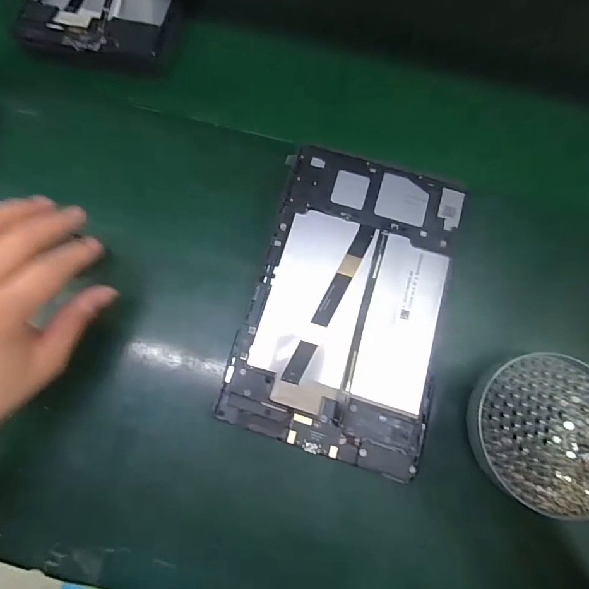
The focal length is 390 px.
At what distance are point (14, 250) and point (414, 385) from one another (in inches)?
11.53

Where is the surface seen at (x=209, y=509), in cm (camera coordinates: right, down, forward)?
(-6.7, 16.6, 30.9)

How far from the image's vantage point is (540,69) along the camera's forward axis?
491 mm

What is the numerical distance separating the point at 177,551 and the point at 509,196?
53.7cm

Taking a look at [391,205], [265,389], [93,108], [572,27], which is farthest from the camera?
[572,27]

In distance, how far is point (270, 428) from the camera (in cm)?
29.0

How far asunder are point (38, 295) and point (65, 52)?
27.5cm

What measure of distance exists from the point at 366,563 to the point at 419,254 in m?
0.24

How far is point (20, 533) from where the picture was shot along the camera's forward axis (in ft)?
0.93

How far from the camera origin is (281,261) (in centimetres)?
32.3

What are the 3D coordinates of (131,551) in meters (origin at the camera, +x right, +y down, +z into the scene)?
(-0.118, 0.185, 0.285)

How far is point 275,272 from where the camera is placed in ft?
1.05

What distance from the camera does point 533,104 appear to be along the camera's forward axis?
0.50 meters

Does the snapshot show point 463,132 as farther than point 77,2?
Yes

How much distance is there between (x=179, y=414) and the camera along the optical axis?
32.0 centimetres

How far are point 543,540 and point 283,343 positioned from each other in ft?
0.80

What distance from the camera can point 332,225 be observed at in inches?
13.02

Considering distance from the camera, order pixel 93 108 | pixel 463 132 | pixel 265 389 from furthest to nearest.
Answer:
pixel 463 132
pixel 93 108
pixel 265 389

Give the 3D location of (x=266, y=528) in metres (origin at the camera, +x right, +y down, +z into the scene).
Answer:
(-0.023, 0.181, 0.313)

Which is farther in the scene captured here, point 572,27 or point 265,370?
point 572,27

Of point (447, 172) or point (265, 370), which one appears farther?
point (447, 172)

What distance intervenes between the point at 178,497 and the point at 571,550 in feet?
0.97

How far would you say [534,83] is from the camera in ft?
1.64
